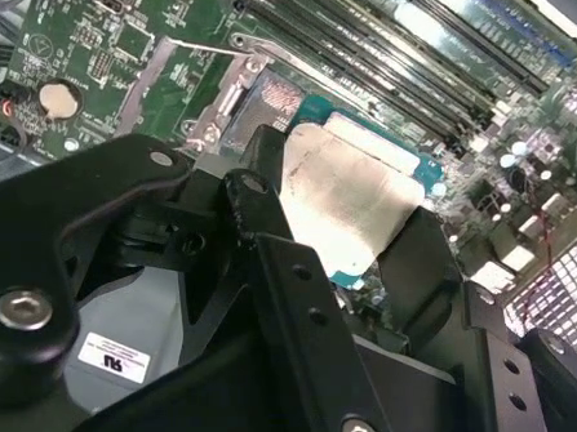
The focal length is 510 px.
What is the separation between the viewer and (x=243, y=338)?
82 millimetres

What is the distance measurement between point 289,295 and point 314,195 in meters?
0.072

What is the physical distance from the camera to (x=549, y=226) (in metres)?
0.297

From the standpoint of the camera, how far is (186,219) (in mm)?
107

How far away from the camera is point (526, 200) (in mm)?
306

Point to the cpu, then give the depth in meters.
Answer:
[342, 197], 0.150 meters

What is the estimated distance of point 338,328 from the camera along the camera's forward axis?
0.264 ft

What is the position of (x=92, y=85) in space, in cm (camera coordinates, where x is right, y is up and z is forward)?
(-10.6, 7.0, 27.9)

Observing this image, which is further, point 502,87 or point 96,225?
point 502,87

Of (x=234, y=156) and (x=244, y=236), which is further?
(x=234, y=156)

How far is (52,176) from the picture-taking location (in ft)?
0.291

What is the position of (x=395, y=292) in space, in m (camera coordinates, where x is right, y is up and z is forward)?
(0.031, -0.022, 0.146)

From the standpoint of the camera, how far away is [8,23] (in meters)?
0.277

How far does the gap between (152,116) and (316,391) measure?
24.8cm

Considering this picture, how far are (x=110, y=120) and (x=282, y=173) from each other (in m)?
0.189

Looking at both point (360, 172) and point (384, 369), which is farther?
point (360, 172)

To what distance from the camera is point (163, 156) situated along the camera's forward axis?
0.110 meters

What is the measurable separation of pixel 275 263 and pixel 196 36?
8.18 inches
